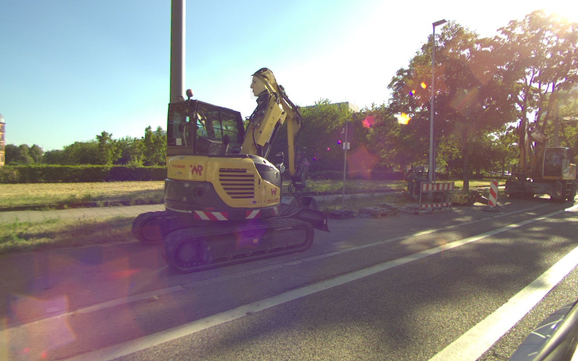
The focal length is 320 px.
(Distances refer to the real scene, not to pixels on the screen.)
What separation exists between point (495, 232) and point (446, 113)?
13399 millimetres

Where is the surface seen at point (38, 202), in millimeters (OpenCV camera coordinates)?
(-7376, 616, 9343)

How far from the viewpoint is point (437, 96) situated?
18.1m

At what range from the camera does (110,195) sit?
11316 mm

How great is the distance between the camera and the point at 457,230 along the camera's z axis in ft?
29.9

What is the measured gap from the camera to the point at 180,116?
224 inches

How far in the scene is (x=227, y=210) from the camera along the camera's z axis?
206 inches

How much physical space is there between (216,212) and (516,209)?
46.2ft

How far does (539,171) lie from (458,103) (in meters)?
8.95

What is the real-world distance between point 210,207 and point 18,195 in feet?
30.7

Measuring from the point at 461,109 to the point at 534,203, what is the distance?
19.5 feet

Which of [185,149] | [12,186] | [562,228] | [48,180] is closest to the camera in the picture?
[185,149]

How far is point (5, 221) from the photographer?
740 cm

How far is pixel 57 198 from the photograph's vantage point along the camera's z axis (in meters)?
10.2

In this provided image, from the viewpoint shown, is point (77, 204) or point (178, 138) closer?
point (178, 138)

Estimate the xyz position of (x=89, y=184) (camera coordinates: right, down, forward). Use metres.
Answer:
(-9.36, 0.17, 14.92)

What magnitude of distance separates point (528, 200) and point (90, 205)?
21.6 metres

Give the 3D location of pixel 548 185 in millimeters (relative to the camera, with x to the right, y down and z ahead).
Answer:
(15050, 255, 18885)

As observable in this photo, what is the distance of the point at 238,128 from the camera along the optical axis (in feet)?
19.6

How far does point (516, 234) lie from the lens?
8.55m

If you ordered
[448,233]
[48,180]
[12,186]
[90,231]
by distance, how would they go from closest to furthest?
[90,231]
[448,233]
[12,186]
[48,180]

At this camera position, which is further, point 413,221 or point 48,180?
point 48,180

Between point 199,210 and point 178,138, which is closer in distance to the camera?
point 199,210
